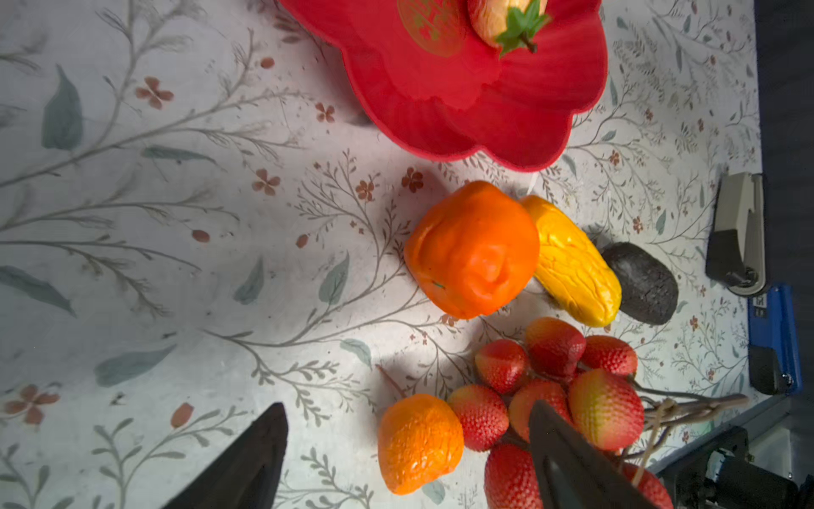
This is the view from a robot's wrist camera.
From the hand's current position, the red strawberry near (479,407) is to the right.
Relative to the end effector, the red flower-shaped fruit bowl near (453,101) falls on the right.
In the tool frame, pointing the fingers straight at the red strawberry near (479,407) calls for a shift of 4.7 centimetres to the right and 7.3 centimetres down.
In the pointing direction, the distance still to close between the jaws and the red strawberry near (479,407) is 5.9 centimetres.
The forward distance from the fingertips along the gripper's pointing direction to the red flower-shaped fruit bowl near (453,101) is 17.9 centimetres.
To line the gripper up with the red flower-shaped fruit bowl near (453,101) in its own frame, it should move 3.8 centimetres to the right and 8.8 centimetres up.
